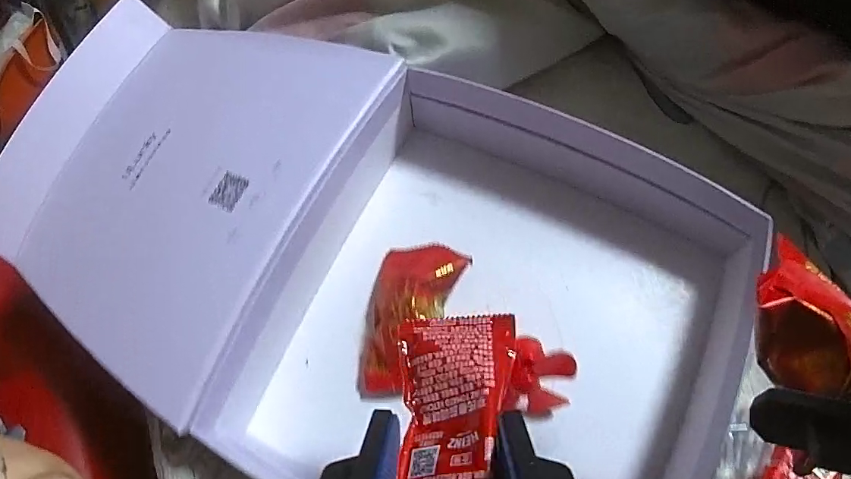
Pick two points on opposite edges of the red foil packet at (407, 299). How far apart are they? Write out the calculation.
Physical size: about 8.7 cm
Edges: (358, 390), (437, 244)
Size in the image = sqrt((437 - 358)^2 + (390 - 244)^2) = 166 px
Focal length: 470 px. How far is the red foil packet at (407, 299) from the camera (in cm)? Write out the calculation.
Distance = focal length * physical size / size in the image = 470 * 8.7 / 166 = 24.6 cm
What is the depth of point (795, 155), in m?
0.246
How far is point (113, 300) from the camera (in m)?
0.203
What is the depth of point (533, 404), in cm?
22.9
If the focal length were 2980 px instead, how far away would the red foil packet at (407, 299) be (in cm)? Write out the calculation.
Distance = focal length * physical size / size in the image = 2980 * 8.7 / 166 = 156.2 cm
